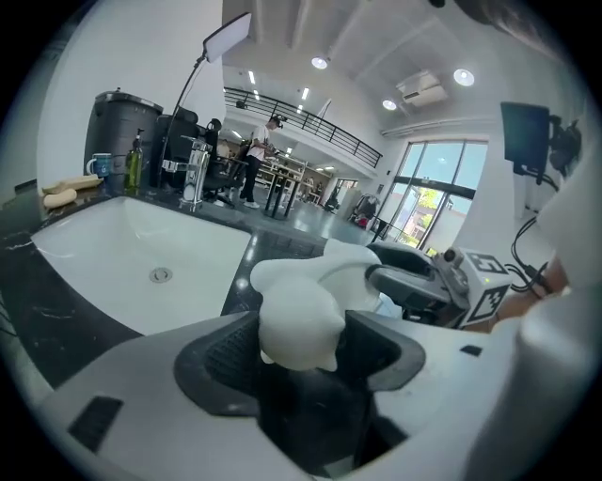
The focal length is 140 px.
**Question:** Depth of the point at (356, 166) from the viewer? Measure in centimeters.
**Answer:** 540

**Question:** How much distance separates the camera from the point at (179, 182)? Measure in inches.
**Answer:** 42

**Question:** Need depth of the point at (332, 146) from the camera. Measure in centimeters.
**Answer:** 492

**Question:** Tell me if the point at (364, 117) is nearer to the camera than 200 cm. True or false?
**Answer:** False.

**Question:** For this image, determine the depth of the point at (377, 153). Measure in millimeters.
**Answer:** 5304

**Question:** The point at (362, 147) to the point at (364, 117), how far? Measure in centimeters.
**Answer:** 136

